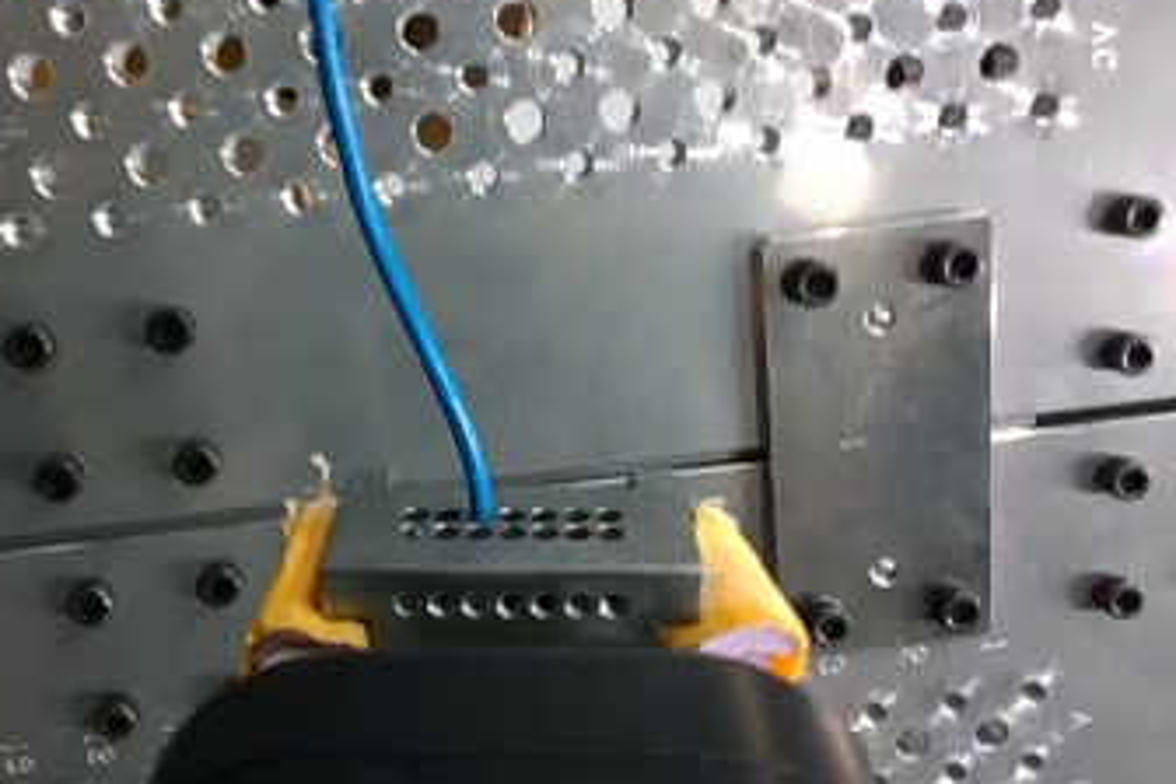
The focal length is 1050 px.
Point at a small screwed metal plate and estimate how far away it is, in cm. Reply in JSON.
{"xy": [876, 421], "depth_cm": 23.9}
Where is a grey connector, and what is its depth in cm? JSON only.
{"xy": [516, 561], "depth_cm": 10.9}
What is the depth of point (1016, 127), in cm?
22.7
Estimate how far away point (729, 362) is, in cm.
23.8
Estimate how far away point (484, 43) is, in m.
0.218
